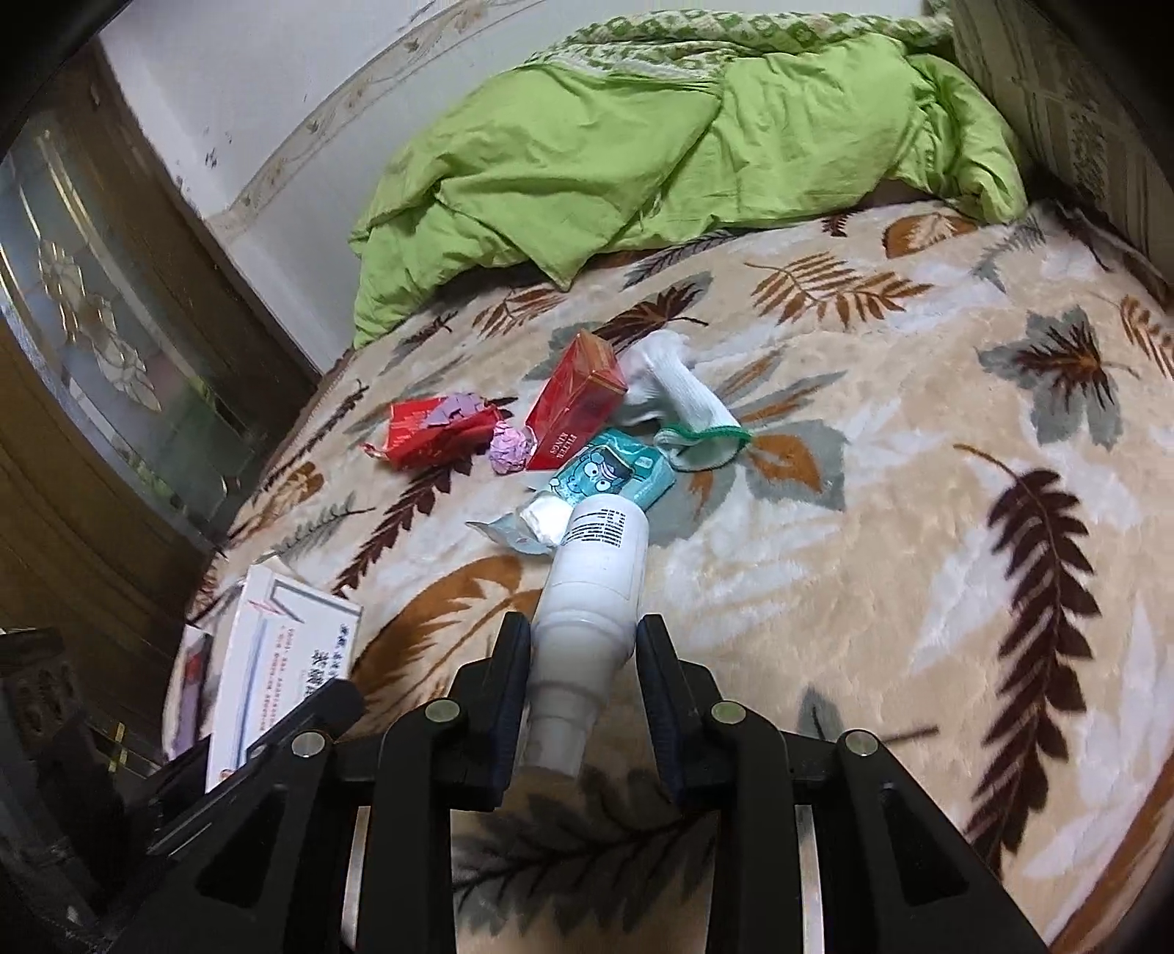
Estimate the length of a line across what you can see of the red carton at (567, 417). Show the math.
Actual size ≈ 8.5 cm
Endpoints: (535, 470), (611, 347)
Size in the image = √((611 − 535)² + (470 − 347)²) = 145 px
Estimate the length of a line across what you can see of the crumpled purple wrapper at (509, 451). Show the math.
Actual size ≈ 3.3 cm
Endpoints: (501, 475), (518, 428)
Size in the image = √((518 − 501)² + (475 − 428)²) = 50 px
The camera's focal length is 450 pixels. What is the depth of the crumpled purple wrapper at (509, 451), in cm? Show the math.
Distance = focal length × actual size ÷ size in the image = 450 × 3.3 ÷ 50 = 29.7 cm
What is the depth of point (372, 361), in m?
0.638
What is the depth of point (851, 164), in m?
0.332
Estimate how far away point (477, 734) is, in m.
0.077
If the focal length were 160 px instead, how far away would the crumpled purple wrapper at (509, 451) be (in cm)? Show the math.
Distance = focal length × actual size ÷ size in the image = 160 × 3.3 ÷ 50 = 10.6 cm
